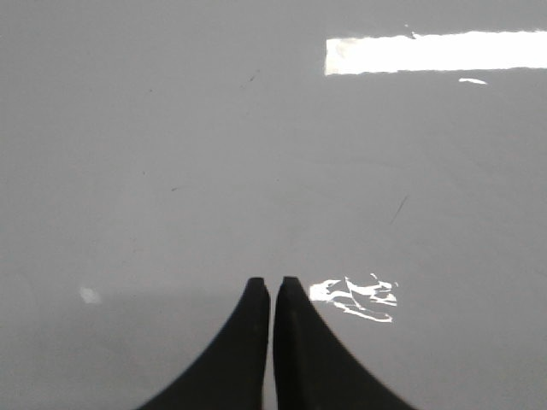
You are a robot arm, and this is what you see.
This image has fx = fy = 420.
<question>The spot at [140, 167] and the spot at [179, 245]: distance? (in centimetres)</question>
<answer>~4.3 cm</answer>
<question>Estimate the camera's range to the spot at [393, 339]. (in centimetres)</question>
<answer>~18.7 cm</answer>
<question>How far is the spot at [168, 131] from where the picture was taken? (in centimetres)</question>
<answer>~21.2 cm</answer>
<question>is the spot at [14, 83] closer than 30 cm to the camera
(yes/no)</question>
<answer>yes</answer>
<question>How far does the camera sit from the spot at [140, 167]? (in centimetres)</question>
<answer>~20.8 cm</answer>
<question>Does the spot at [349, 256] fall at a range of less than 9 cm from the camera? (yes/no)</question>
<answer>no</answer>
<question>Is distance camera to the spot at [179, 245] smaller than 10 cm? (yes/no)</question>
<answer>no</answer>
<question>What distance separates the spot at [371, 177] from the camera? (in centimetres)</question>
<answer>~20.4 cm</answer>
